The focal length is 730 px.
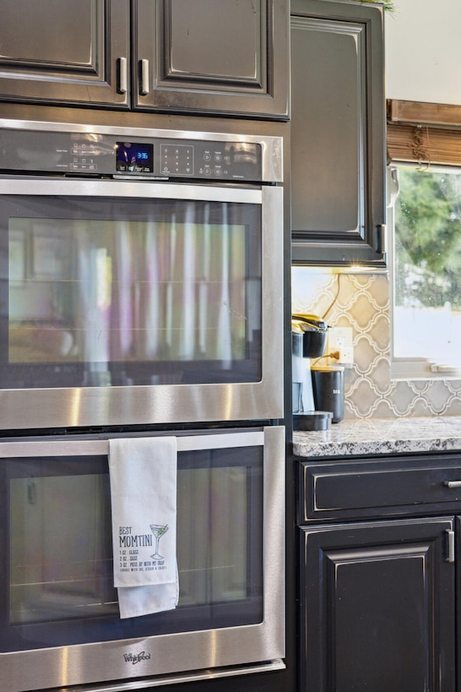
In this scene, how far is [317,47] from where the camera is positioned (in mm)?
2273

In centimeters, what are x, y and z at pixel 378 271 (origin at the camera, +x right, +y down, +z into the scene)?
(49, -24, 241)

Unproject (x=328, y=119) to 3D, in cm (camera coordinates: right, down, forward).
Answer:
(30, -70, 227)

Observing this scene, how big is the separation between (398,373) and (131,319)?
135 cm

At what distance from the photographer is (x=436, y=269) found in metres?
2.89

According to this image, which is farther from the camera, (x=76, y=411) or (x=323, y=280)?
(x=323, y=280)

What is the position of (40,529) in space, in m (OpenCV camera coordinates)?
(-0.46, 0.44, 1.75)

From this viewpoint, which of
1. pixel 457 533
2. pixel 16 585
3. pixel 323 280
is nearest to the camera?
pixel 16 585

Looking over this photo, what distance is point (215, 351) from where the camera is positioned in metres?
1.87

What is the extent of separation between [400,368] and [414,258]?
0.44 m

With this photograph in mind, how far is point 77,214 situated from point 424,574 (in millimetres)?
1328

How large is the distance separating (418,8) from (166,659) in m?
2.41

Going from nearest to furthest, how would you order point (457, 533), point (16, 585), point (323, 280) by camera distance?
point (16, 585) → point (457, 533) → point (323, 280)

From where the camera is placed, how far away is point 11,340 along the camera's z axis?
1.73 meters

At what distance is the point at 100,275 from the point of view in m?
1.79

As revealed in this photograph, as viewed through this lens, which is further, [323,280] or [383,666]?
[323,280]

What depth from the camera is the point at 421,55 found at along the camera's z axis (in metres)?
2.76

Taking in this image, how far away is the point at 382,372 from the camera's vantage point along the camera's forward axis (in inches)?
107

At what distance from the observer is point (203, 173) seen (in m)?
1.87

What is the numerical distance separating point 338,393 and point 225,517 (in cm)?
76

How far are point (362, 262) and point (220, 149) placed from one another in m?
0.65

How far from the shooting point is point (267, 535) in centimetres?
189

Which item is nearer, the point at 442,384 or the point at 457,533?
the point at 457,533
